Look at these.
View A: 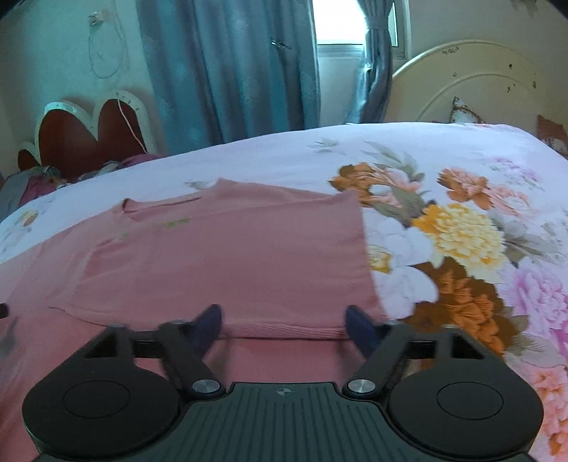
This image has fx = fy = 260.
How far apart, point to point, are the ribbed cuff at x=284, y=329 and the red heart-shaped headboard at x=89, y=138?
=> 169.6 cm
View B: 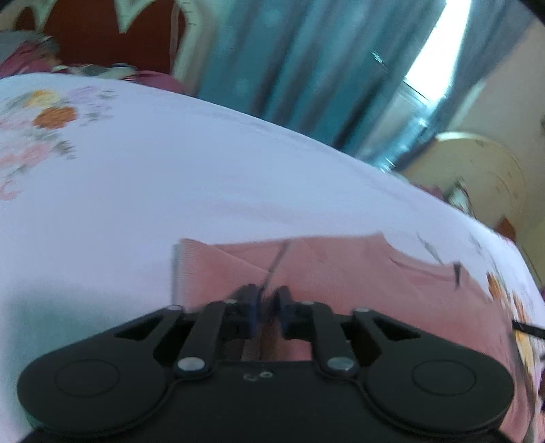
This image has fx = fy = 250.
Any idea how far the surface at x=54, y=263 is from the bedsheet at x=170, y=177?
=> 9.4 cm
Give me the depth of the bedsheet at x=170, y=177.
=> 15.7 cm
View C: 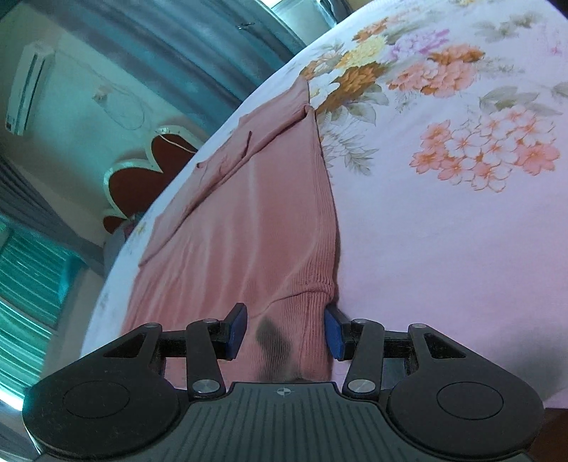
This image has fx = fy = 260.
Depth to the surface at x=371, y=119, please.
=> 23.5 cm
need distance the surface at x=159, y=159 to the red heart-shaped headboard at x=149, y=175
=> 16.5 cm
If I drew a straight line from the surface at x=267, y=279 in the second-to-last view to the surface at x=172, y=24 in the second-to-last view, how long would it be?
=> 119.3 cm
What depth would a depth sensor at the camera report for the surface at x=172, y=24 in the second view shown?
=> 77.2 cm
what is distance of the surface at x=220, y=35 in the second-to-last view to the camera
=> 81.3 cm
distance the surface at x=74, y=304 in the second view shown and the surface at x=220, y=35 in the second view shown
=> 112.4 cm
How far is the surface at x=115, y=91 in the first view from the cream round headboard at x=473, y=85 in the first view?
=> 192.1 cm
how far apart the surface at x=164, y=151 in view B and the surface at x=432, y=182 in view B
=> 155.1 cm
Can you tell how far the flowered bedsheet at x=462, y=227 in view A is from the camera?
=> 23.9 cm
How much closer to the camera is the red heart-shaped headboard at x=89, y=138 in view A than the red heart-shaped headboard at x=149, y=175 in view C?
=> 56.0 cm
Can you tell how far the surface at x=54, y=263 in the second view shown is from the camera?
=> 8.4 cm
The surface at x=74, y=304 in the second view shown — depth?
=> 7.9 cm
